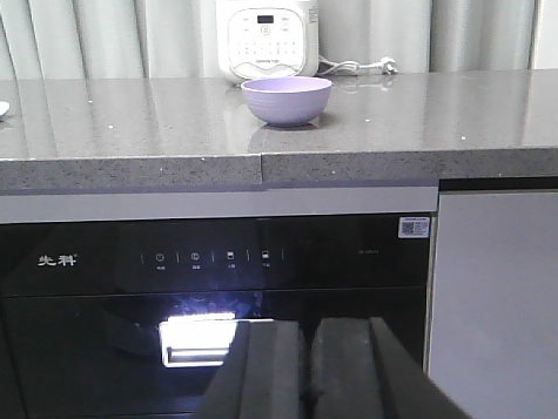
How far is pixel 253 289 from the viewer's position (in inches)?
31.68

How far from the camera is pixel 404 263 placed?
0.779m

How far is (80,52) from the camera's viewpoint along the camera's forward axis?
4.370 ft

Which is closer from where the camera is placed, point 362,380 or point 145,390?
point 362,380

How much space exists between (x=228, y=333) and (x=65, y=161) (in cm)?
31.6

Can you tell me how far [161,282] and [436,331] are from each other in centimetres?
38.8

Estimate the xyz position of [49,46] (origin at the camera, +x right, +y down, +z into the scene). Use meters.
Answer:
(-0.504, -0.362, 1.320)

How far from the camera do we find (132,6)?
4.257ft

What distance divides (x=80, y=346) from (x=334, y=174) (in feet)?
1.446

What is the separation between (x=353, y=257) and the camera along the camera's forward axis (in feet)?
2.558

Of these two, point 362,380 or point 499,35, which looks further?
point 499,35

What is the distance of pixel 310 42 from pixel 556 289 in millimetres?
641

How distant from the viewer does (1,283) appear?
809 mm

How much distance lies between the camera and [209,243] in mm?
783

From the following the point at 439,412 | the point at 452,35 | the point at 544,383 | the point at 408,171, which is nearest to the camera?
the point at 439,412

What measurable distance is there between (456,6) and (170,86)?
63.9 centimetres

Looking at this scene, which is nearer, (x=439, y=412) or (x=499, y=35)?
(x=439, y=412)

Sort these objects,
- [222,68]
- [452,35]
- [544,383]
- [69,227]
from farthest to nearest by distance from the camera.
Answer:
[452,35]
[222,68]
[544,383]
[69,227]

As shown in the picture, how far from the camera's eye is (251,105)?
2.711 ft

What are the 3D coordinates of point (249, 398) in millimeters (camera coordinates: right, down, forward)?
(-4, 28, 88)

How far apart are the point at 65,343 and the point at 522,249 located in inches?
25.38

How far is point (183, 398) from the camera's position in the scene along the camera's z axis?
0.872 m

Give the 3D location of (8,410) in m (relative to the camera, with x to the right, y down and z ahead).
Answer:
(-0.397, 0.297, 0.887)
